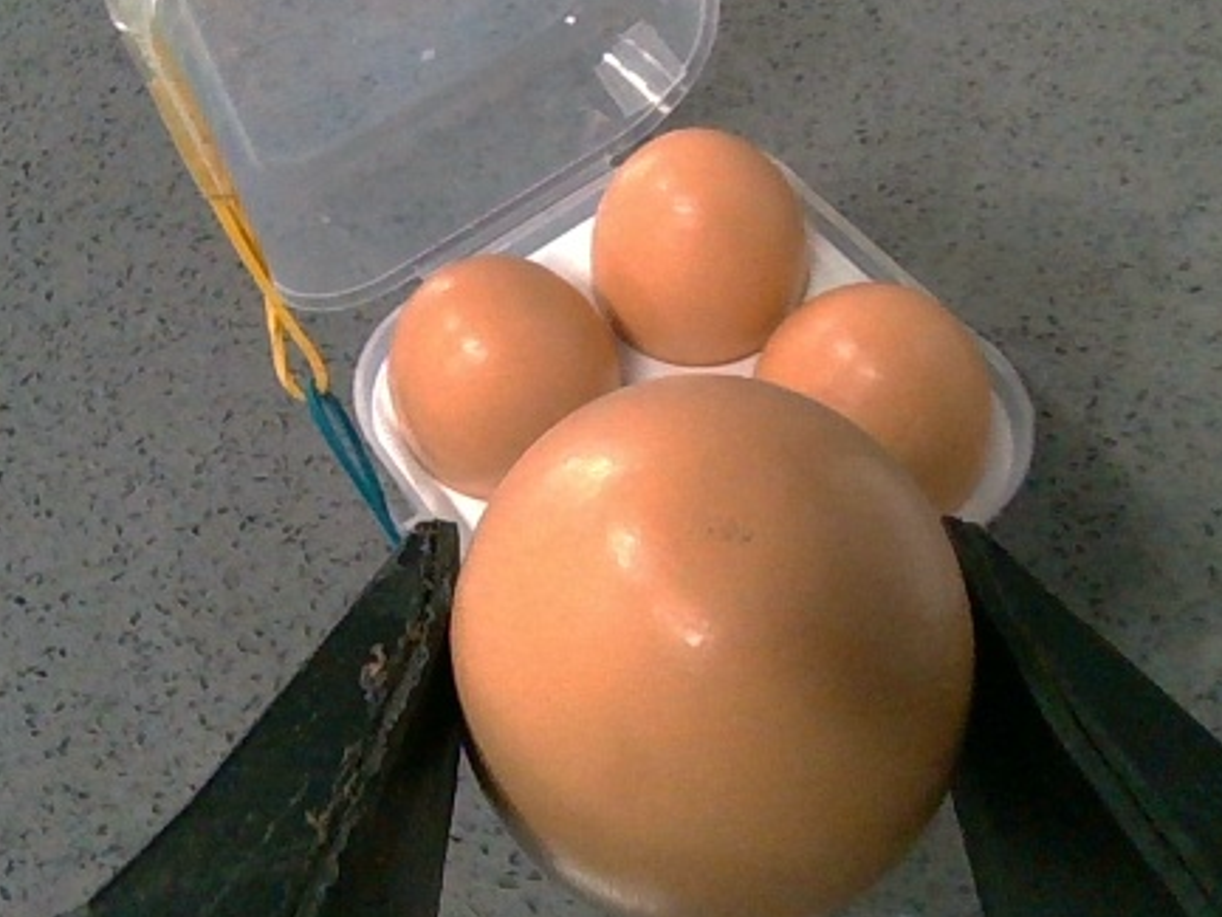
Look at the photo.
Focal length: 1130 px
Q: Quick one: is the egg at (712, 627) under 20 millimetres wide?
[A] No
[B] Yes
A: A
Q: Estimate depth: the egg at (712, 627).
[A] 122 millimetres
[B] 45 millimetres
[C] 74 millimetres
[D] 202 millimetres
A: C
